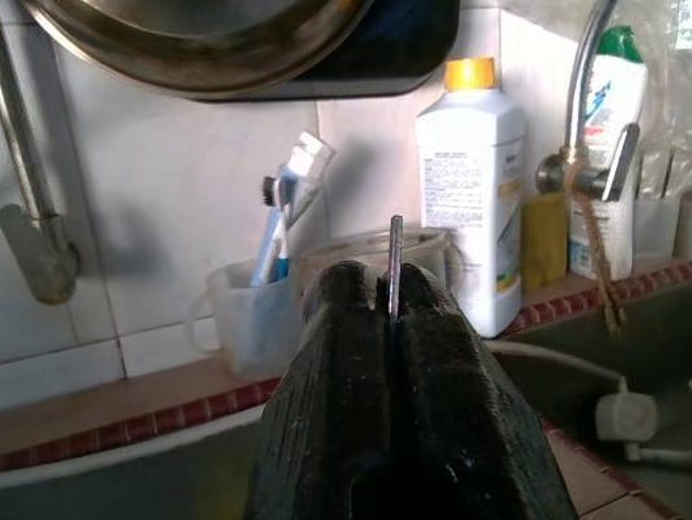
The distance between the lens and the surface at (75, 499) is 345mm.
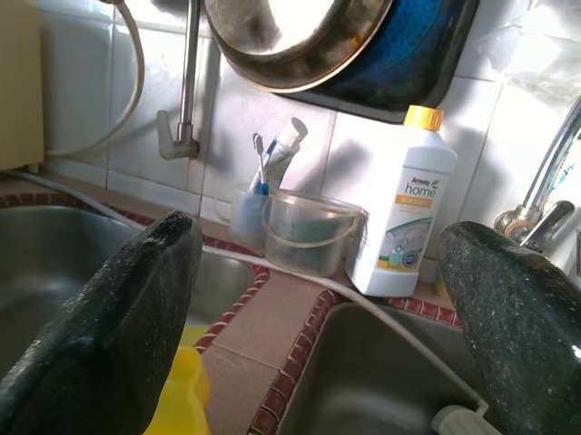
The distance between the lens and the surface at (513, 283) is 70mm.
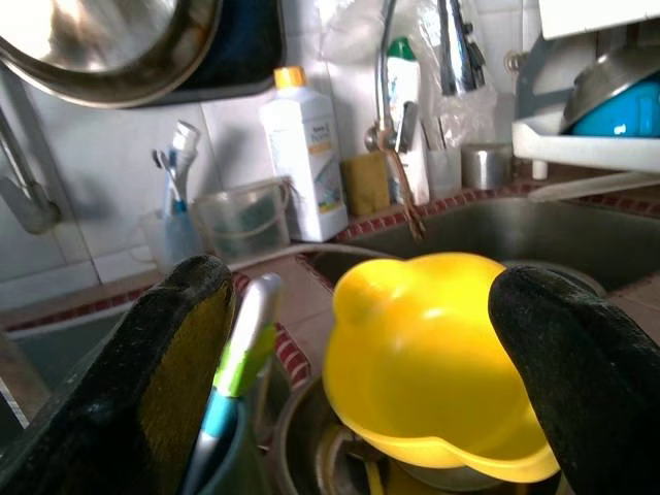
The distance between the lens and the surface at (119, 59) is 441mm.
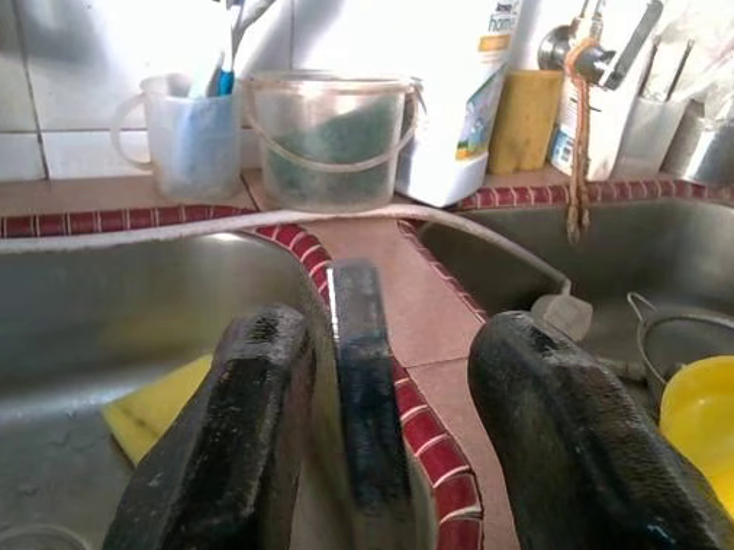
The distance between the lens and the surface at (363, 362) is 99mm.
